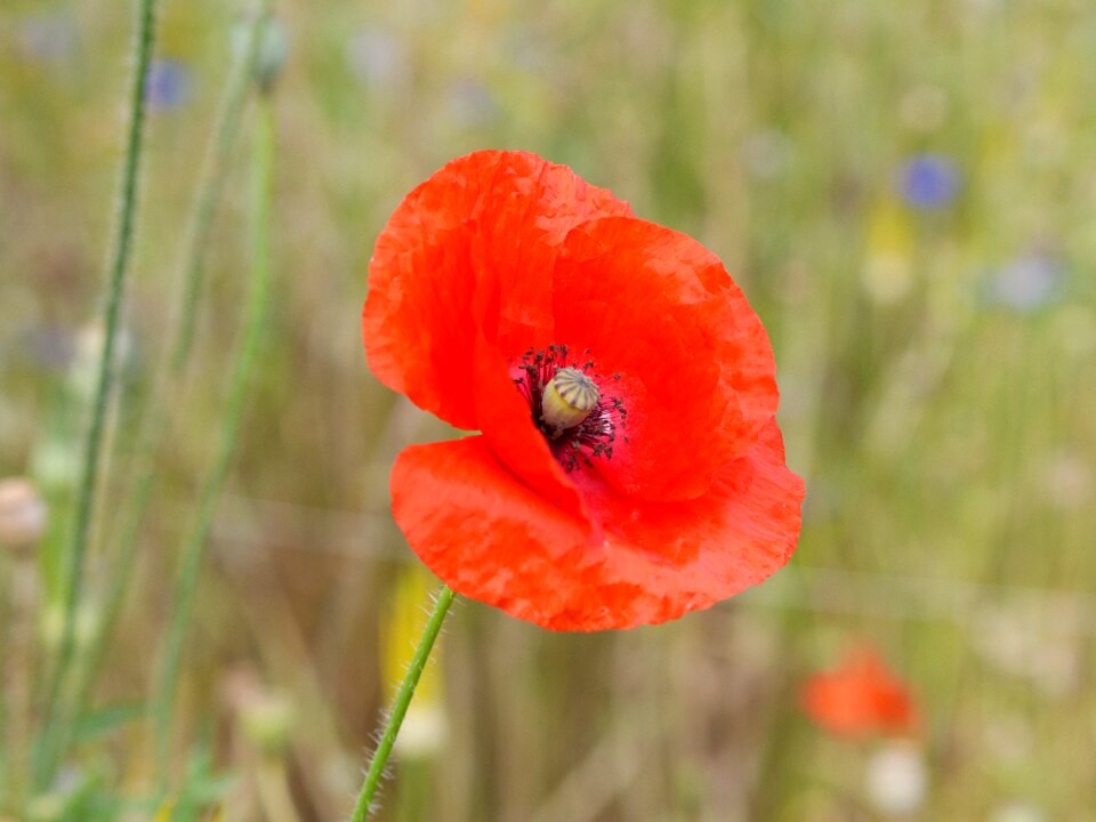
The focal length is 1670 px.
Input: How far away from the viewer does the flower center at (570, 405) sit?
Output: 24.2 centimetres
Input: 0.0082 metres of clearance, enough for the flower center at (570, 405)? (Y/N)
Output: N
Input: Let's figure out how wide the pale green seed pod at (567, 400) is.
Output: 0.8 centimetres
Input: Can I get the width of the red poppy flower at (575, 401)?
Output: 7.3 centimetres
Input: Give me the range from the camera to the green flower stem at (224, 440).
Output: 32.0 centimetres
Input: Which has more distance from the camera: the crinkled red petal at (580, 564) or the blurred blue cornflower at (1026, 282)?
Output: the blurred blue cornflower
